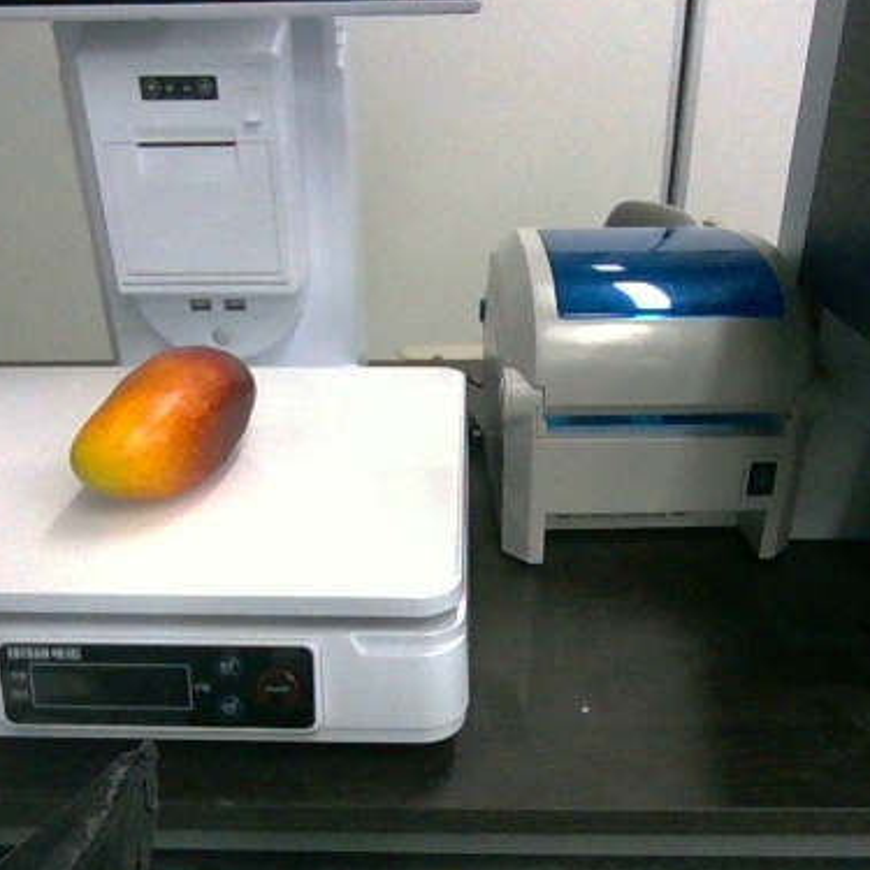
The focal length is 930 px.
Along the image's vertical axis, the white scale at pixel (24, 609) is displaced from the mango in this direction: down.
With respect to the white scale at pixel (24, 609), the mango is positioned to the right in the frame.
